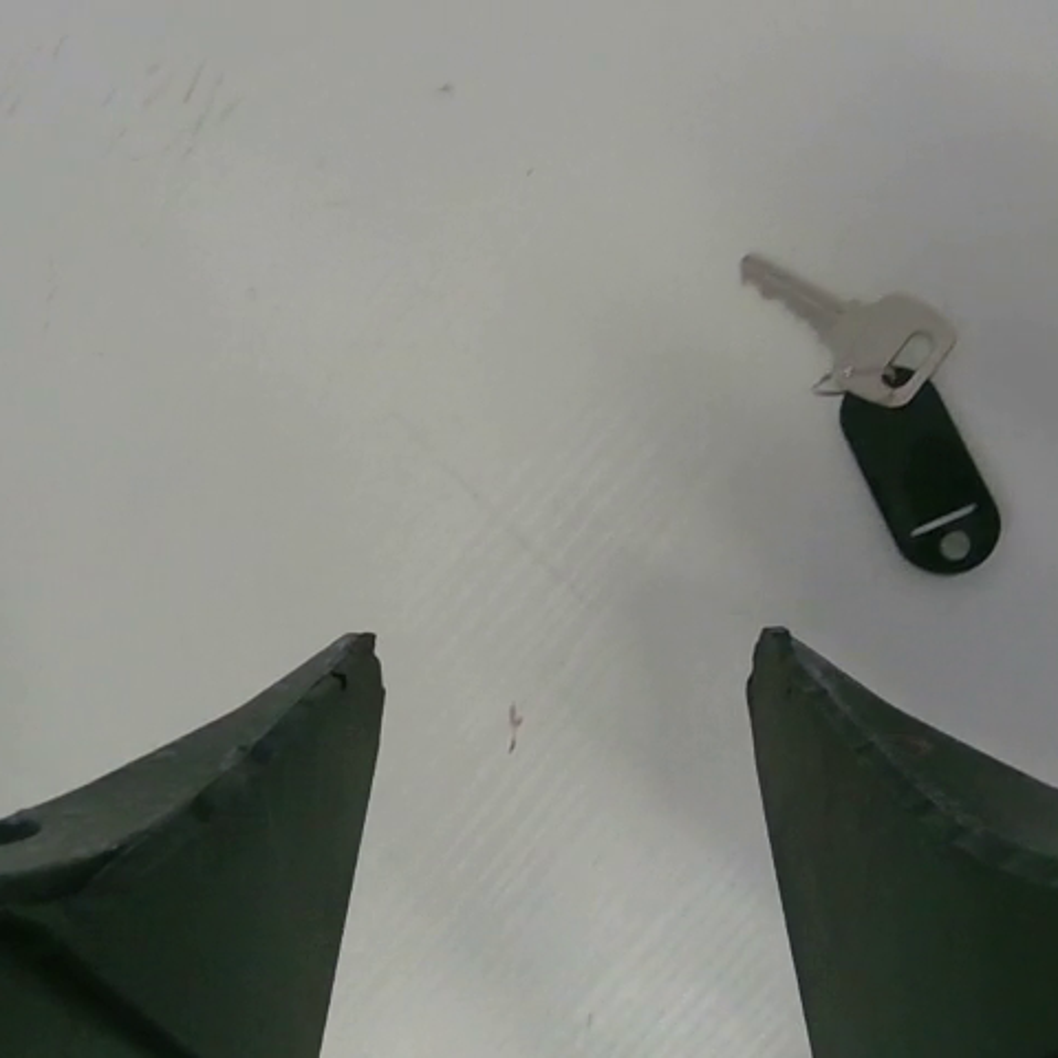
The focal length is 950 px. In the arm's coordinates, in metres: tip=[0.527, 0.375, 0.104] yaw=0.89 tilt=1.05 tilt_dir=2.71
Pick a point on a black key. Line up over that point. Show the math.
Black key: at (900, 422)
Going straight down, the gripper lands at: (706, 649)
Offset right in the picture ≈ 0.046 m
Offset up in the picture ≈ 0.050 m
Picture right, in the arm's axes = (cos(yaw), sin(yaw)) = (cos(0.89), sin(0.89)) = (0.629, 0.777)
Picture up, in the arm's axes = (-sin(yaw), cos(yaw)) = (-0.777, 0.629)
Move = offset right · picture right + offset up · picture up = 0.046 · (0.629, 0.777) + 0.050 · (-0.777, 0.629) = (-0.010, 0.067) m
Goal = tip + move = (0.527, 0.375) + (-0.010, 0.067) = (0.517, 0.442) m
Length of the move = √((-0.010)² + 0.067²) = 0.068 m
Lined up to begin with (within 0.02 m)? 0.068 ≥ 0.02, so no
